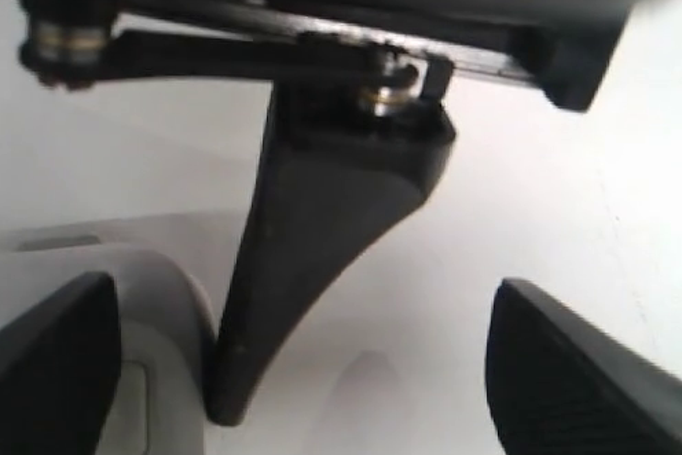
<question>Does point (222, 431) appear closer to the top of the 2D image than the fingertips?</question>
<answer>No.</answer>
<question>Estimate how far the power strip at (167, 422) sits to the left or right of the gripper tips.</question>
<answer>Left by 23 mm.</answer>
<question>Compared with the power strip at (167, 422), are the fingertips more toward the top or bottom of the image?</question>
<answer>Top.</answer>
